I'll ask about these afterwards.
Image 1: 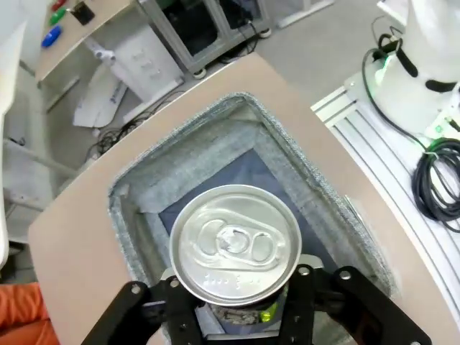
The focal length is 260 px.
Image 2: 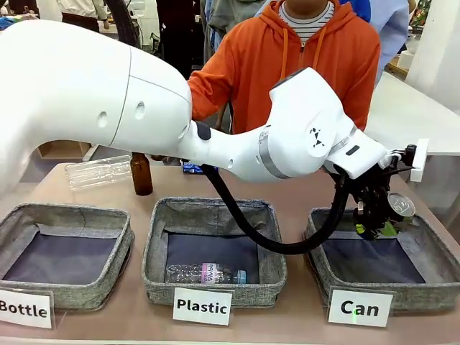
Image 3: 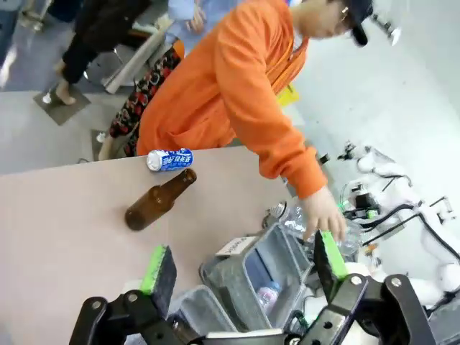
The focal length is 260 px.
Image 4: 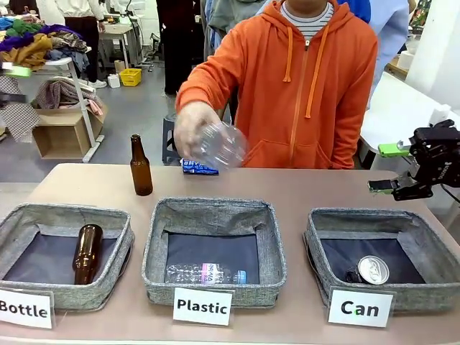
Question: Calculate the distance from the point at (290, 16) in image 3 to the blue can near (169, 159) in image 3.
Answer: 0.534 m or so.

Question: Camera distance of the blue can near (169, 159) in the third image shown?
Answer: About 0.631 m from the camera.

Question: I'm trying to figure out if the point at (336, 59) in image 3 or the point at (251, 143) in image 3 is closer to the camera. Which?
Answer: The point at (251, 143) in image 3 is nearer the lens.

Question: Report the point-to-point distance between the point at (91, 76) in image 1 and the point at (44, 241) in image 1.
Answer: Estimated: 1.954 m.

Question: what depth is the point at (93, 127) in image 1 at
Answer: That's 1.672 m.

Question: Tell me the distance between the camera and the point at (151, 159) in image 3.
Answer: It's roughly 0.610 m from the lens.

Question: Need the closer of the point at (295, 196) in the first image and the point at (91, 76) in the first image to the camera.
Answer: The point at (295, 196) in the first image is in front.

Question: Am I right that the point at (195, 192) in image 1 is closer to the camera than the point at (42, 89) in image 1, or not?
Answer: Yep

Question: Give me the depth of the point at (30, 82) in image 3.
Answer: About 1.312 m from the camera.

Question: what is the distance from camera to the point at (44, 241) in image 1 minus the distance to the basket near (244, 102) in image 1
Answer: Depth difference is 0.114 m.

